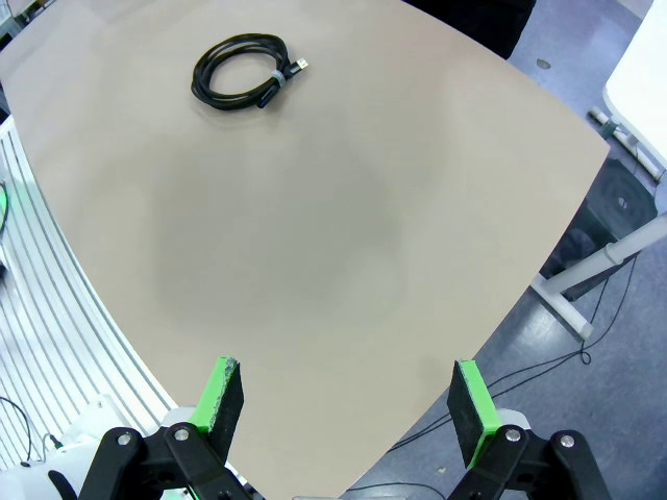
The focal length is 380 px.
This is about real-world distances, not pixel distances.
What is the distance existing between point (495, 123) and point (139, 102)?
48.4cm

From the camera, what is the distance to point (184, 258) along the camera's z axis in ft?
1.260

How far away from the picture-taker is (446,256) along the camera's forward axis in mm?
371

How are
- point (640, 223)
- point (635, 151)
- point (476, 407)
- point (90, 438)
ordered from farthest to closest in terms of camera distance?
1. point (635, 151)
2. point (640, 223)
3. point (90, 438)
4. point (476, 407)

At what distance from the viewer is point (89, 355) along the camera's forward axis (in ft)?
1.646

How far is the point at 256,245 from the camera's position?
0.384 m

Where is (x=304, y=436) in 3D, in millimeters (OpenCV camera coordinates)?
(-28, 169, 327)

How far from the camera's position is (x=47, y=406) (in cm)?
47.7

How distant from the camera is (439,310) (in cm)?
35.6

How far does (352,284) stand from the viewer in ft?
1.207

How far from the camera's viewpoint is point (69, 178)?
42.9cm

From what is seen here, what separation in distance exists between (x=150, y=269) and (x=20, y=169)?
613 mm

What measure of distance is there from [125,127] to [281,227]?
0.932 feet

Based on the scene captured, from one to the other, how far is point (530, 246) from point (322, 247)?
22.6cm

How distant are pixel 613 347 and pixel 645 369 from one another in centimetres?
22.4

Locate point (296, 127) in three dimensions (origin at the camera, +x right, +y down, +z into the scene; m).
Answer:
(-0.045, -0.154, 0.424)

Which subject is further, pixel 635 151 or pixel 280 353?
pixel 635 151

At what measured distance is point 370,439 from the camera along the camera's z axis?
324mm

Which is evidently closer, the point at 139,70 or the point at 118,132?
the point at 118,132

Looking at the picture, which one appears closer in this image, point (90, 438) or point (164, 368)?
point (164, 368)

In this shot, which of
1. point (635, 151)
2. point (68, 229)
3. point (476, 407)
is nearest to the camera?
point (476, 407)

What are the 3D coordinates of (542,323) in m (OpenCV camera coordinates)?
(0.767, 0.241, 1.229)

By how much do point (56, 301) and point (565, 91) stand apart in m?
2.117
